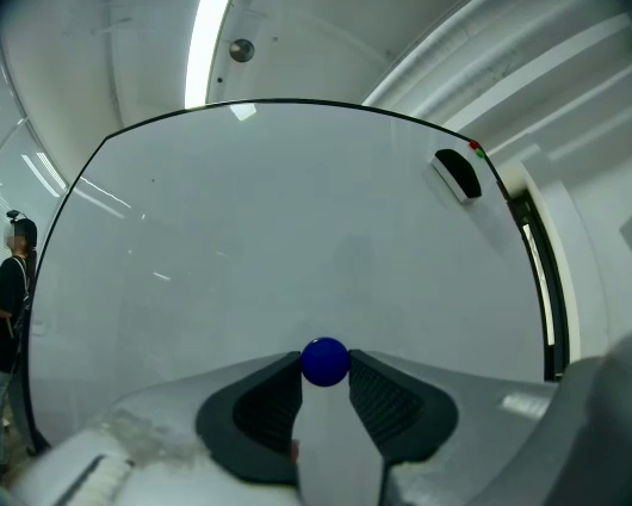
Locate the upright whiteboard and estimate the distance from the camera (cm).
column 290, row 226, 22.9 centimetres

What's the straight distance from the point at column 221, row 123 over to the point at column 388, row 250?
40.4 centimetres

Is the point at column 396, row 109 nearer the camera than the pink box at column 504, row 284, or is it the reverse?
Not in this picture

